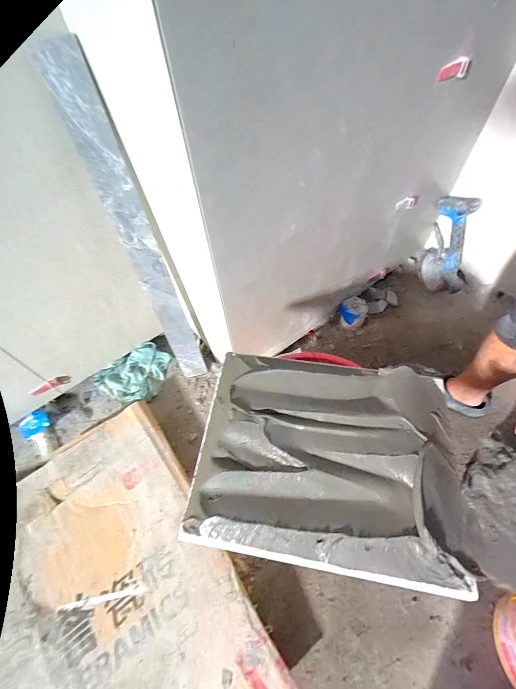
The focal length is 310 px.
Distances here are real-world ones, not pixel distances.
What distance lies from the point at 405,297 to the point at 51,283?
41.74 inches

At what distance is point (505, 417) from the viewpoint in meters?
0.846

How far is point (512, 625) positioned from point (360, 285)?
85.0 centimetres

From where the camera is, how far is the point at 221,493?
428mm

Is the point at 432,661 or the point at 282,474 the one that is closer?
the point at 282,474

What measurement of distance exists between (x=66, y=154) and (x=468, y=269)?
3.949 feet

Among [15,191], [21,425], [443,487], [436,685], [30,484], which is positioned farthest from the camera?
[21,425]

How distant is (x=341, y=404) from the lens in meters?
0.483

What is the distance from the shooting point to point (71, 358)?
2.766 feet

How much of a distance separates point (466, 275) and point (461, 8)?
29.95 inches

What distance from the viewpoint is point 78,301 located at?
737mm

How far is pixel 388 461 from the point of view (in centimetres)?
42.5

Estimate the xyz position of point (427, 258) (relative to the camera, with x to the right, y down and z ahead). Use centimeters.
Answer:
(58.7, -29.6, 106.4)

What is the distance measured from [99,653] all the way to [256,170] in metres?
0.888

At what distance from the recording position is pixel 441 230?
109.5cm

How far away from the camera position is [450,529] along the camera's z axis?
0.394 m

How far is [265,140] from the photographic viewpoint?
1.461 feet

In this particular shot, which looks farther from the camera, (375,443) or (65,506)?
(65,506)

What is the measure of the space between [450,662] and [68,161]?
1150mm

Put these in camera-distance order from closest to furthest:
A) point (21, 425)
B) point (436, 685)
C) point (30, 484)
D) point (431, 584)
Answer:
point (431, 584) → point (436, 685) → point (30, 484) → point (21, 425)

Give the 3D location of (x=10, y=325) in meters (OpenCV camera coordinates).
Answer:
(-0.541, -0.041, 0.669)

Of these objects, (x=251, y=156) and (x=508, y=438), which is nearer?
(x=251, y=156)

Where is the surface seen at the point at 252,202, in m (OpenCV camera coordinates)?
(-0.009, -0.238, 0.515)
